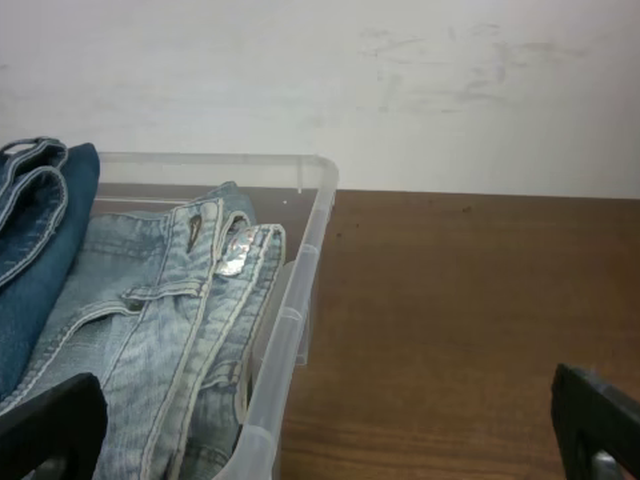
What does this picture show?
Folded denim clothes sit in a clear plastic bin on a brown wooden surface against a white wall, with black gripper fingers at the lower edges.

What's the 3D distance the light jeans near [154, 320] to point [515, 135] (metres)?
0.506m

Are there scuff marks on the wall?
Yes, a few faint ones.

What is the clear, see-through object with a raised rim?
A plastic bin.

